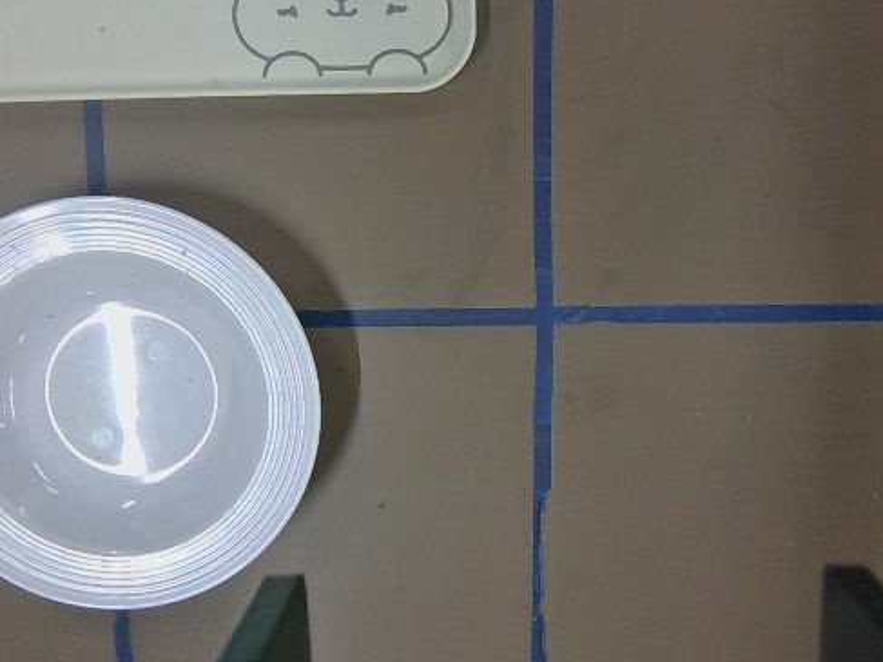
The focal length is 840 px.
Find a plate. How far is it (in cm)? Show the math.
Location: (116, 392)
Endpoints: (116, 198), (116, 606)
Apparent size = 606 − 198 = 408 px
Real size ≈ 22.3 cm
Distance from the camera = focal length × real size / apparent size = 840 × 22.3 / 408 = 45.9 cm
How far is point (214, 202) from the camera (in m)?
0.46
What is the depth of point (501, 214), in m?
0.47
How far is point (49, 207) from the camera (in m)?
0.43
